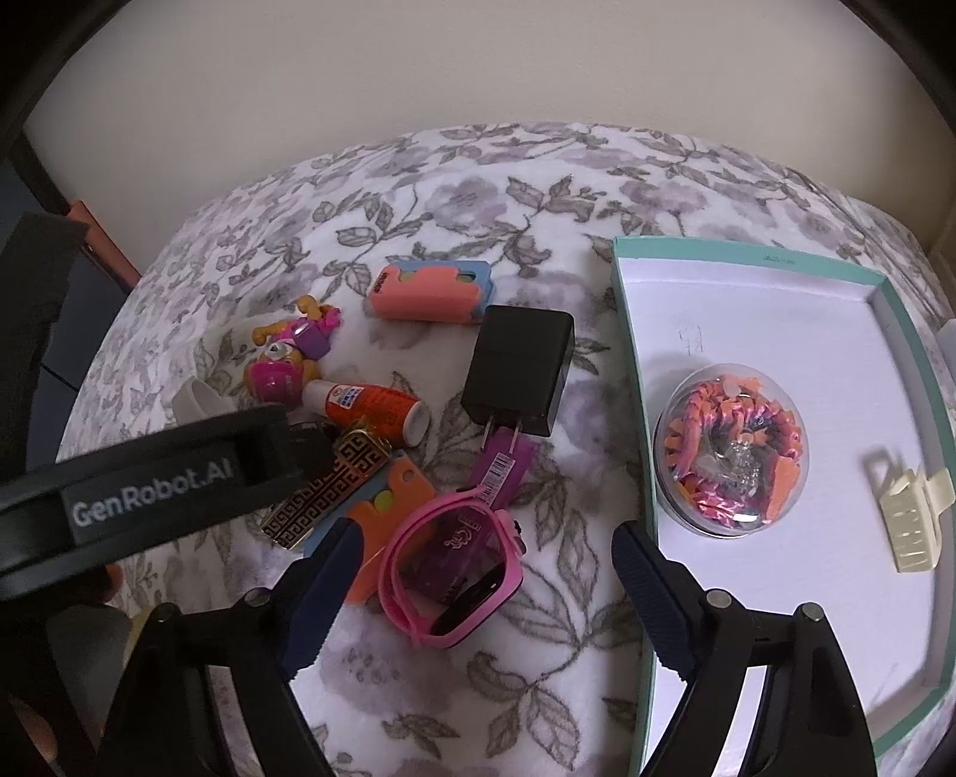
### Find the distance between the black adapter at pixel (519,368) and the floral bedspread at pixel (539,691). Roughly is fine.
My estimate is 5 inches.

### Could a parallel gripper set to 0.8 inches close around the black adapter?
no

